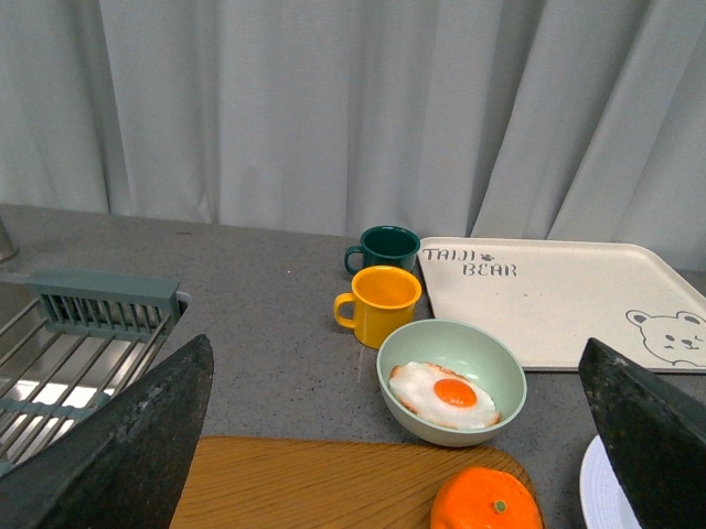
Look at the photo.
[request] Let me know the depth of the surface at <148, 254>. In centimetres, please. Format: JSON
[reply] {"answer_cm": 64.2}
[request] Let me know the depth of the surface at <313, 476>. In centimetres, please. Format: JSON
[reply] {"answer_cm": 34.6}
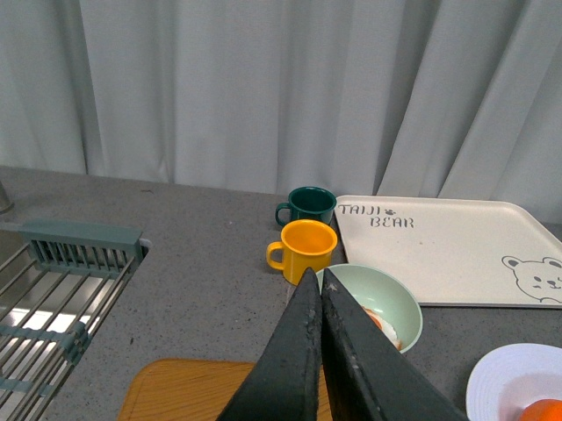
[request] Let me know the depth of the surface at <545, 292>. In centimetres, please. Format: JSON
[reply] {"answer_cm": 50.5}
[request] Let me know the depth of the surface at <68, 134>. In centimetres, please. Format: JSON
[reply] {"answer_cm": 67.3}
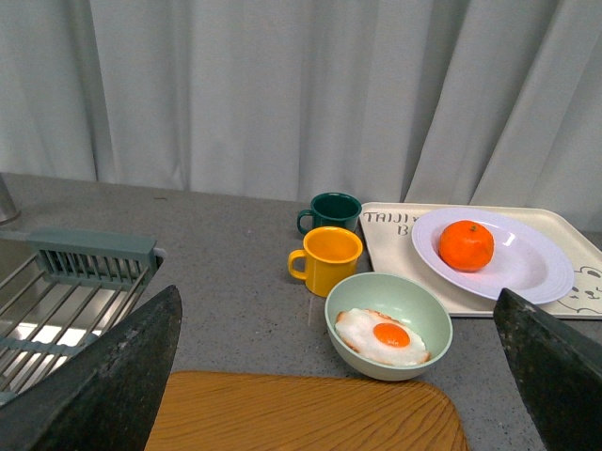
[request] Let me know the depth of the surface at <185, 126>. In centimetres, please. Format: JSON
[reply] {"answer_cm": 65.4}
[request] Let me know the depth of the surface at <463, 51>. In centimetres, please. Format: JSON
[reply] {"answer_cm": 52.1}
